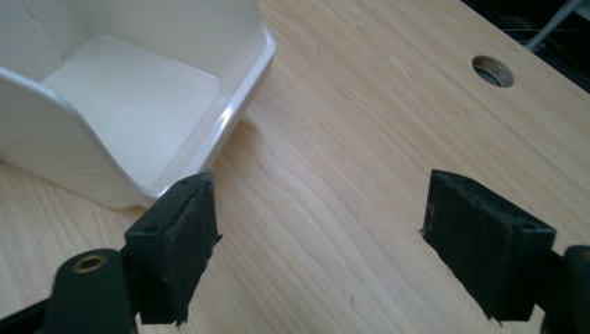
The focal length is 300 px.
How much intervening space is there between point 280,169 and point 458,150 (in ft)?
0.535

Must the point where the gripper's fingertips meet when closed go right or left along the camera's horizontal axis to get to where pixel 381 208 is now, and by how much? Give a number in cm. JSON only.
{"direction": "right", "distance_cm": 5.6}

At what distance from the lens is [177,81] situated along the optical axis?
249 mm

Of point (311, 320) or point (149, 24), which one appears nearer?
point (311, 320)

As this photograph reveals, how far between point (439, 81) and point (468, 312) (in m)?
0.220

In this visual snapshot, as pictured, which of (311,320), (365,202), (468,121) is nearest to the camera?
(311,320)

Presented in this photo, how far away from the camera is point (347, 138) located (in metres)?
0.252

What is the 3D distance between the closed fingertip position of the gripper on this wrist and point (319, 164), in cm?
12.3

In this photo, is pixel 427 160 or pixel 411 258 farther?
pixel 427 160

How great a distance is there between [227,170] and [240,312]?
0.094m

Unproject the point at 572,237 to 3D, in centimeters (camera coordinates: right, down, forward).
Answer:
(22.7, 5.8, 24.5)

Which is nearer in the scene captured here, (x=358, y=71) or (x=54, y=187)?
(x=54, y=187)

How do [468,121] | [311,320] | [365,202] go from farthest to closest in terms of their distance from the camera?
[468,121] > [365,202] > [311,320]

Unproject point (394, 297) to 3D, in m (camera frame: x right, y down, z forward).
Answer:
(0.065, 0.085, 0.195)

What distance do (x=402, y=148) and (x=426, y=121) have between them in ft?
0.148

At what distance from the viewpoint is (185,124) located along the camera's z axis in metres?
0.230

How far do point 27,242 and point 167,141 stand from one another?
0.327 feet

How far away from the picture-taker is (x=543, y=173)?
27.4 cm

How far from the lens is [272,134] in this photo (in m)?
0.240

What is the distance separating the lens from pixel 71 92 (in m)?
0.225

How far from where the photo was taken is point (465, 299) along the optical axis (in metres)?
0.202

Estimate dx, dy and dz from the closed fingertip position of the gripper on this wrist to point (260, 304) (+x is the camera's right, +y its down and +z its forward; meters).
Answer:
(-0.029, 0.075, 0.067)

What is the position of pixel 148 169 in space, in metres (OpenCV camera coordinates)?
(-0.100, 0.002, 0.207)

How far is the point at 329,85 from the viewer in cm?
27.9

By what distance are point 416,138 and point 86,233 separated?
0.257 m

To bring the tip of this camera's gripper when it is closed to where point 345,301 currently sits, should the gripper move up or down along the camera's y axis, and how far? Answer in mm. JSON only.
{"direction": "down", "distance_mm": 78}

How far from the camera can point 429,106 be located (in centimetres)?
29.1
